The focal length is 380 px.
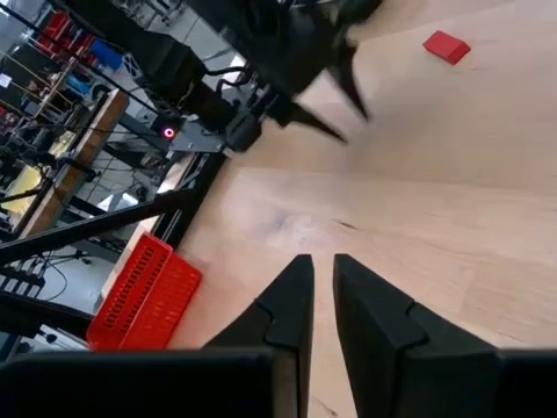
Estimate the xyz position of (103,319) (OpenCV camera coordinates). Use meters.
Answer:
(-0.229, 0.145, 0.500)

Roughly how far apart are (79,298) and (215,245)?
1.647m

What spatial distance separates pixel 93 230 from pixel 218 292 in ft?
0.619

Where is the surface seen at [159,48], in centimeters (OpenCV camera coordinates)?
(-15.5, -20.9, 49.3)

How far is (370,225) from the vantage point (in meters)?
0.322

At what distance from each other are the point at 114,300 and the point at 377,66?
44.2 cm

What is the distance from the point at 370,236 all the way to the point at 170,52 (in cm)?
36.6

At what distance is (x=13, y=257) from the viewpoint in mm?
443

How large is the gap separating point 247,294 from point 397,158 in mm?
203

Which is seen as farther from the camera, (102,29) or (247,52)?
(102,29)

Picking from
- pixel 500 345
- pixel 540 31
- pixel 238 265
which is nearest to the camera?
pixel 500 345

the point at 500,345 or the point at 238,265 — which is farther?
the point at 238,265

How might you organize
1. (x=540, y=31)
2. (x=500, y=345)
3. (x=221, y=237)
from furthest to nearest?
1. (x=221, y=237)
2. (x=540, y=31)
3. (x=500, y=345)

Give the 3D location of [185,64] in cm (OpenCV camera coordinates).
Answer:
(-12.5, -19.4, 50.8)

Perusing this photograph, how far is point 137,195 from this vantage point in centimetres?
285.9

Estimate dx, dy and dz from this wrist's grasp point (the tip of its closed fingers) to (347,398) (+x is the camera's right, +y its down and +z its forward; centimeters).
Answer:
(3.5, 11.6, 15.6)

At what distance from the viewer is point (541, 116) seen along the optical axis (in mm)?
258

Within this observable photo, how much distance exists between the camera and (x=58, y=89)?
3.906 meters

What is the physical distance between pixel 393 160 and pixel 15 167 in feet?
8.376

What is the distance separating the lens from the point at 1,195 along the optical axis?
217.6 cm

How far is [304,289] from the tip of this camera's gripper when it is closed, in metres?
0.030

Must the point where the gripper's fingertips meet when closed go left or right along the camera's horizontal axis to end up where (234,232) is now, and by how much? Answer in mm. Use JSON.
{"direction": "left", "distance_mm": 68}

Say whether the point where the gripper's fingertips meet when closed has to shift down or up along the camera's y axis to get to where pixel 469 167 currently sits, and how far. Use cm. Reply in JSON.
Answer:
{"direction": "up", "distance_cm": 4.9}

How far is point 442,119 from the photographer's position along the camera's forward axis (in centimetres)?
32.0

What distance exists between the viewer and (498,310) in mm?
223

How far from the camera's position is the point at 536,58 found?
28.2cm

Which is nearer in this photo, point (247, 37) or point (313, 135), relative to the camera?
point (247, 37)
